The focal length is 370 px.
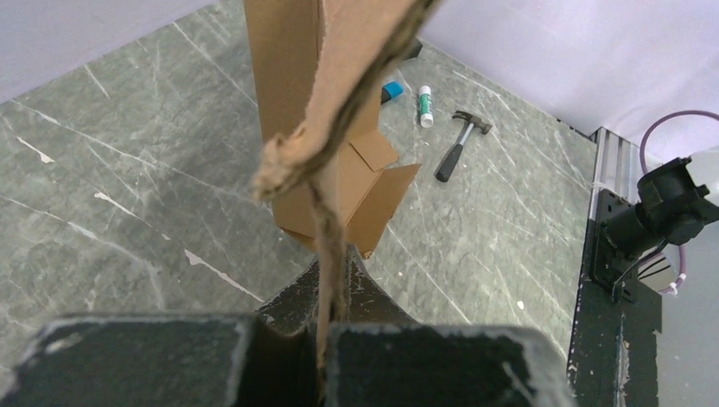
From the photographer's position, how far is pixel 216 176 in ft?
1.442

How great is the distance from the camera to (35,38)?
1.354 ft

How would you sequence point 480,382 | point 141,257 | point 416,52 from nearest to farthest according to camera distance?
1. point 480,382
2. point 141,257
3. point 416,52

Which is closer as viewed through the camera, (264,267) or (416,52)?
(264,267)

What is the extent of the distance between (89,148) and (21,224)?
0.345 feet

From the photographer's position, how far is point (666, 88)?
26.02 inches

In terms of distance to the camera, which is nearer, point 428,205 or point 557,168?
point 428,205

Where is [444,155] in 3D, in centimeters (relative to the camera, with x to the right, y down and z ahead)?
(13.0, -7.3, 57.3)

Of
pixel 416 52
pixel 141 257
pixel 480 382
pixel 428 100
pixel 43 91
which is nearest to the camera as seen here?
pixel 480 382

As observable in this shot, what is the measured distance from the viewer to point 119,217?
0.381 m

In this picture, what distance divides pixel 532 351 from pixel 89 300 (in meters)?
0.404

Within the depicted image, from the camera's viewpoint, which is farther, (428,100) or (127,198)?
(428,100)

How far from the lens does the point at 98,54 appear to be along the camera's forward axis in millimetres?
485

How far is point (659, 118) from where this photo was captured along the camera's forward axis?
0.697 meters

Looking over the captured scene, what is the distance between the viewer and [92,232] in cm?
36.5

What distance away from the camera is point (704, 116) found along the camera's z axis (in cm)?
66.4

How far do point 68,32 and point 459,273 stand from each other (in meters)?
0.556

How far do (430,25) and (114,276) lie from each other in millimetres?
719

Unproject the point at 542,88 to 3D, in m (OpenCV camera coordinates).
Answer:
(0.372, -0.234, 0.758)

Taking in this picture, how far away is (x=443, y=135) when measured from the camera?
60.0 centimetres

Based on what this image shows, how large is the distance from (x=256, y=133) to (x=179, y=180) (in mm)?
118

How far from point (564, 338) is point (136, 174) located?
1.773 ft

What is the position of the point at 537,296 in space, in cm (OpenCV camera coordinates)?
(22.9, 12.0, 47.8)
